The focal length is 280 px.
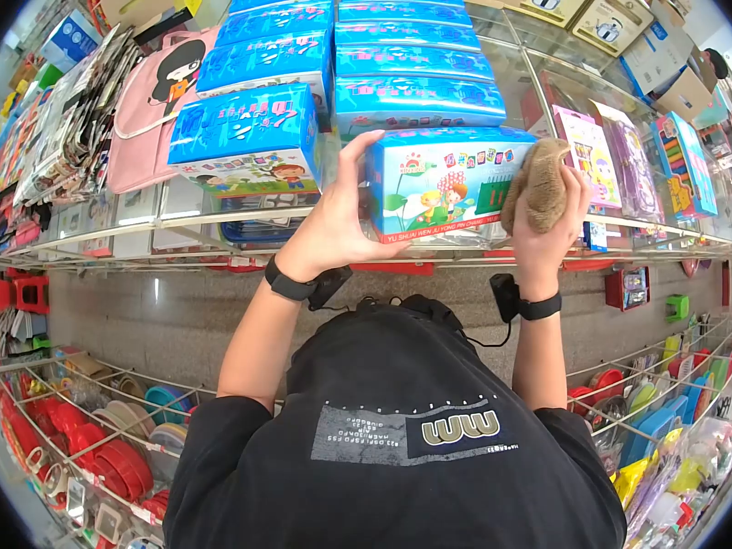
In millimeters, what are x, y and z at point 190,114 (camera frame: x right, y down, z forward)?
(-199, -178, 236)

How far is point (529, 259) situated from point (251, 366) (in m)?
0.355

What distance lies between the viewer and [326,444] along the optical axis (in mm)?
188

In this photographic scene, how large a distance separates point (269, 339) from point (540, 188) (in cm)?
34.6

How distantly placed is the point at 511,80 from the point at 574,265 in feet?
4.118

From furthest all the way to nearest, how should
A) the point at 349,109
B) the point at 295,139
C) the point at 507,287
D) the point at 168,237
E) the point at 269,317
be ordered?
the point at 168,237 > the point at 507,287 > the point at 269,317 > the point at 349,109 > the point at 295,139

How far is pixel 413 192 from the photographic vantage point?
26.0 centimetres

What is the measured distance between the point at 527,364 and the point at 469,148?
0.283 metres

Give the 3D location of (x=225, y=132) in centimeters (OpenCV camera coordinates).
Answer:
(-14.4, -14.3, 23.5)

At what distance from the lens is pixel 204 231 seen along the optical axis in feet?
2.288

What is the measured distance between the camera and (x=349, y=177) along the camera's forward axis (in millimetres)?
251

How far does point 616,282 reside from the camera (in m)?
1.461

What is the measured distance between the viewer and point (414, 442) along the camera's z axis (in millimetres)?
196

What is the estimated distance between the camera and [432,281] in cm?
154.3

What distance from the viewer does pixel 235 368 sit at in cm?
32.9

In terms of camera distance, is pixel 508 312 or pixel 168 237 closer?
pixel 508 312

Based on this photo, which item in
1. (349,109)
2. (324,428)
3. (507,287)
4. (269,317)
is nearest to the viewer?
(324,428)

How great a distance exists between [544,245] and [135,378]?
7.193ft

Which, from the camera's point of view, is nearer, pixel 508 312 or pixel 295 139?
pixel 295 139

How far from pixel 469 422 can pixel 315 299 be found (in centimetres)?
24.1

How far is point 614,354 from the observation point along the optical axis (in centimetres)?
150.8

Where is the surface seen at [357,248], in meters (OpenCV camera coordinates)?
(-0.009, -0.027, 0.290)

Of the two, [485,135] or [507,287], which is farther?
[507,287]
